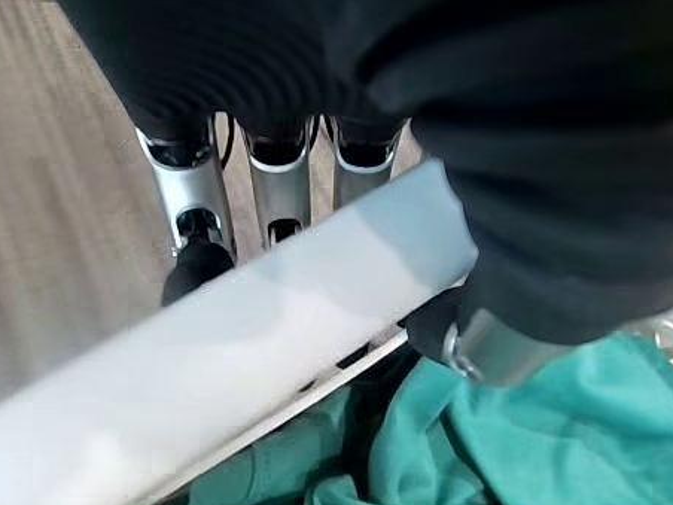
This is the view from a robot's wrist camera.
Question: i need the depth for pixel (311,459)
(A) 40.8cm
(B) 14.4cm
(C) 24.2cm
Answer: B

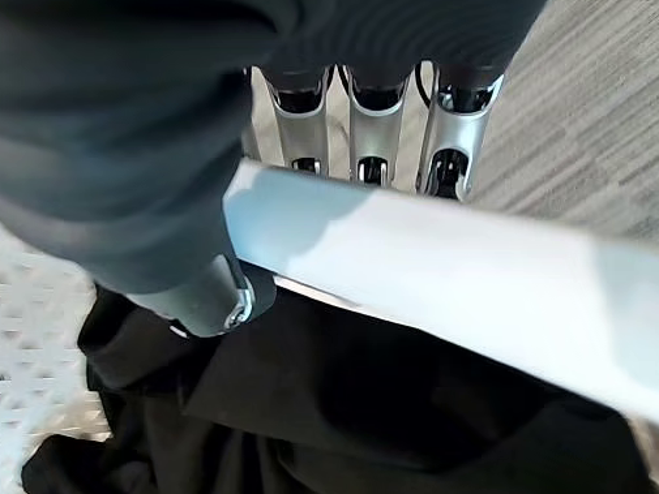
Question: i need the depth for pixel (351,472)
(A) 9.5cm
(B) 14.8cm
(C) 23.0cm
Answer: B

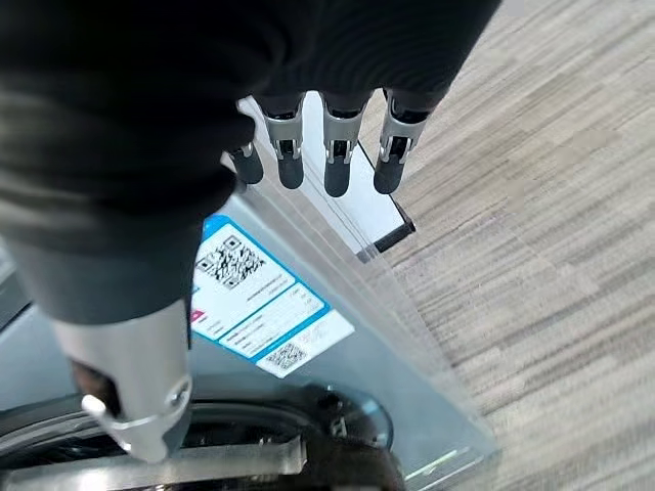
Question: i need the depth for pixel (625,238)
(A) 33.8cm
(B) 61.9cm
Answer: B

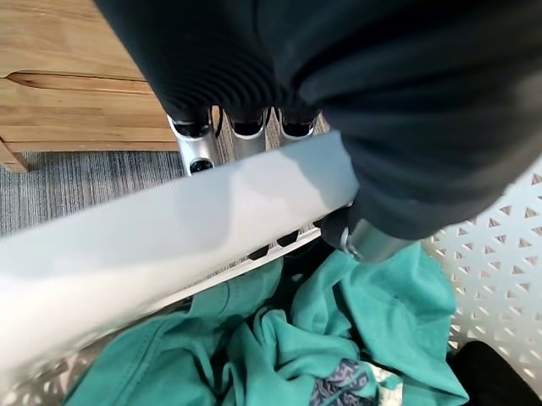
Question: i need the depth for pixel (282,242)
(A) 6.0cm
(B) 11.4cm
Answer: B

